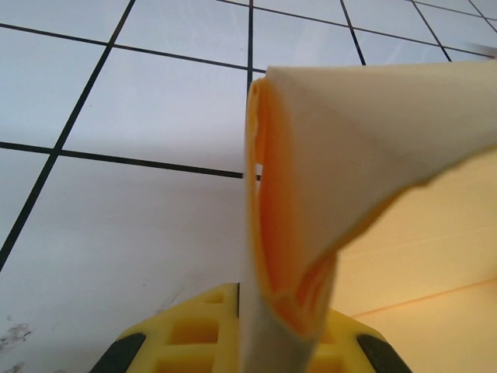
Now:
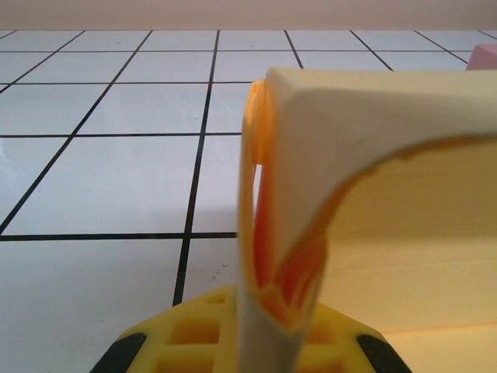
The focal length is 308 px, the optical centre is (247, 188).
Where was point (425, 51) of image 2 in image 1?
[463, 13]
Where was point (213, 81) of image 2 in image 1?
[254, 6]
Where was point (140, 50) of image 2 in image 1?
out of view
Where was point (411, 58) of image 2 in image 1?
[449, 19]
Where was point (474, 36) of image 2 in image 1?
out of view
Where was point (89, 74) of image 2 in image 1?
out of view
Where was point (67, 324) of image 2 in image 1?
[151, 247]
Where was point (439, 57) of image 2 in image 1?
[476, 23]
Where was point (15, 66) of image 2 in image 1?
out of view
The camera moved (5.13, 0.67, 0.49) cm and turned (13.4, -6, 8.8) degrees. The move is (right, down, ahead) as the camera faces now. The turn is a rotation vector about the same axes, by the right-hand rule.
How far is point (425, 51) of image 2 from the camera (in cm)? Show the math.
In image 1: (463, 13)
Lens distortion: small
Corrected for the turn = (463, 13) rotated by (-13.4, 6, -8.8) degrees = (463, 59)
Parallax in x = 463 - 425 = 38 px
Pixels from centre = 463 - 247 = 216 px
Depth = (focal length * move right - pixels from centre * move ahead) / parallax = (308 * 5.13 - 216 * 0.49) / 38 = (1580.04 - 105.84) / 38 = 1474.2 / 38 = 38.8 cm
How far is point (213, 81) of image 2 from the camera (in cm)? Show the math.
In image 1: (254, 6)
Lens distortion: small
Corrected for the turn = (254, 6) rotated by (-13.4, 6, -8.8) degrees = (264, 91)
Parallax in x = 264 - 213 = 51 px
Pixels from centre = 264 - 247 = 17 px
Depth = (focal length * move right - pixels from centre * move ahead) / parallax = (308 * 5.13 - 17 * 0.49) / 51 = (1580.04 - 8.33) / 51 = 1571.71 / 51 = 30.8 cm
